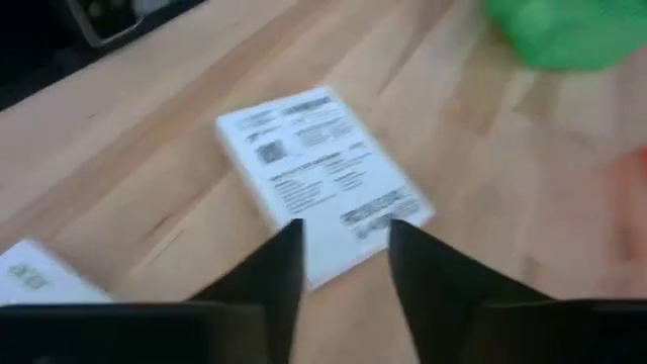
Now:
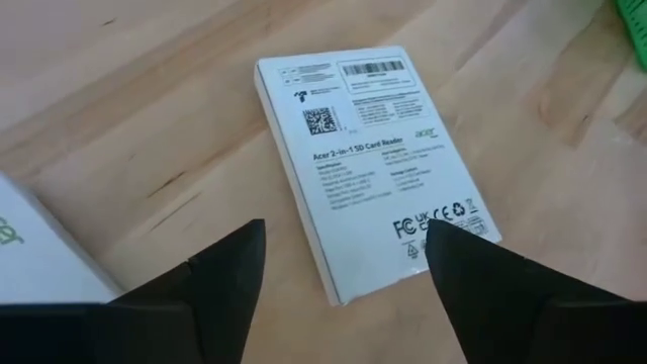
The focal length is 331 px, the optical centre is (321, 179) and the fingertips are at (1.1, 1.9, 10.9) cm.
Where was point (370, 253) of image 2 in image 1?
[327, 241]
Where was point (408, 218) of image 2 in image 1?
[354, 210]
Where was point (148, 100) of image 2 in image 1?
[132, 167]
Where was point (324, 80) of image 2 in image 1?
[269, 122]
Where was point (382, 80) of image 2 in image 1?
[315, 113]
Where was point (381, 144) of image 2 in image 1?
[323, 159]
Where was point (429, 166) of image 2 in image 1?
[364, 169]
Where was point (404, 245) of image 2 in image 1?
[354, 230]
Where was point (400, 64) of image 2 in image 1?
[328, 98]
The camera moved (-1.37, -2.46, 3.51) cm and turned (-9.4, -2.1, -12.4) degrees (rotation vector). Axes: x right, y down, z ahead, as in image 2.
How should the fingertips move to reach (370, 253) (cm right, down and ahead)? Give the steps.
Match in image 1: (327, 241)
Lens distortion: small
With the camera's turn undone = (327, 241) rotated by (9.4, 2.1, 12.4) degrees = (331, 188)
Shift in y = 188 - 253 = -65 px
Pixels from centre = 188 - 179 = 9 px
Depth = (focal length · move down - pixels from centre · move ahead) / shift = (331 · (-2.46) - 9 · 3.51) / (-65) = (-814.26 - 31.59) / (-65) = -845.85 / (-65) = 13.0 cm
Right of the camera = (x - centre x) · depth / focal length = (370 - 321) · 13.0 / 331 = 1.9 cm
Down from the camera = (y - centre y) · depth / focal length = (253 - 179) · 13.0 / 331 = 2.9 cm
From the fingertips = (right, down, depth) - fingertips = (1.9, 2.9, 13.0) - (1.1, 1.9, 10.9) = (0.8, 1.0, 2.1) cm
Between the fingers? no
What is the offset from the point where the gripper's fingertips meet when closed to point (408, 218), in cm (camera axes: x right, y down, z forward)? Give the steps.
Match in image 1: (354, 210)
Lens distortion: small
With the camera's turn undone = (354, 210) rotated by (9.4, 2.1, 12.4) degrees = (365, 164)
Shift in y = 164 - 218 = -54 px
Pixels from centre = 164 - 179 = -15 px
Depth = (focal length · move down - pixels from centre · move ahead) / shift = (331 · (-2.46) - (-15) · 3.51) / (-54) = (-814.26 - (-52.65)) / (-54) = -761.61 / (-54) = 14.1 cm
Right of the camera = (x - centre x) · depth / focal length = (408 - 321) · 14.1 / 331 = 3.7 cm
Down from the camera = (y - centre y) · depth / focal length = (218 - 179) · 14.1 / 331 = 1.7 cm
From the fingertips = (right, down, depth) - fingertips = (3.7, 1.7, 14.1) - (1.1, 1.9, 10.9) = (2.6, -0.2, 3.2) cm
Between the fingers? no
